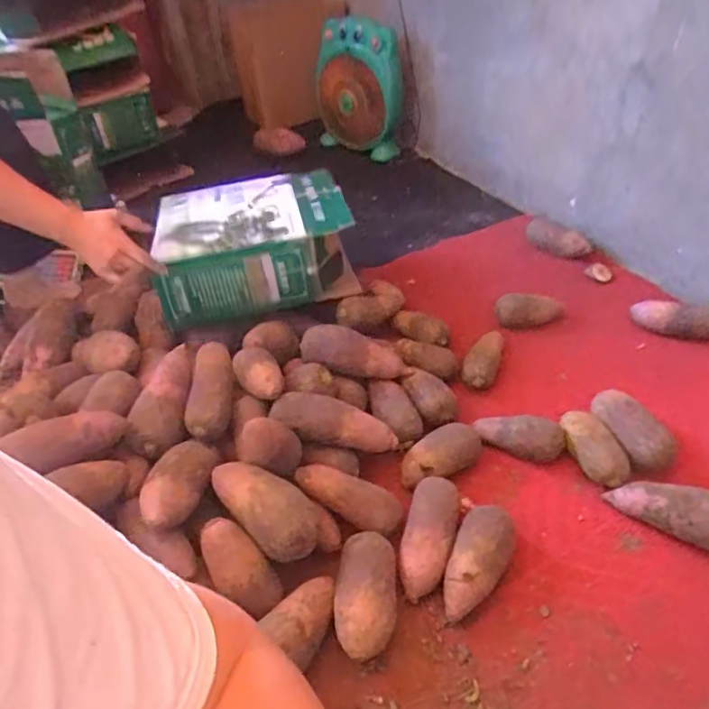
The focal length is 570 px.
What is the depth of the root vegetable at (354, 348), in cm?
102.7
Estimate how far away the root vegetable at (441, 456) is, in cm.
91.7
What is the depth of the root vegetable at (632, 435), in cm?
91.5
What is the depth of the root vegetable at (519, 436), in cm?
93.8
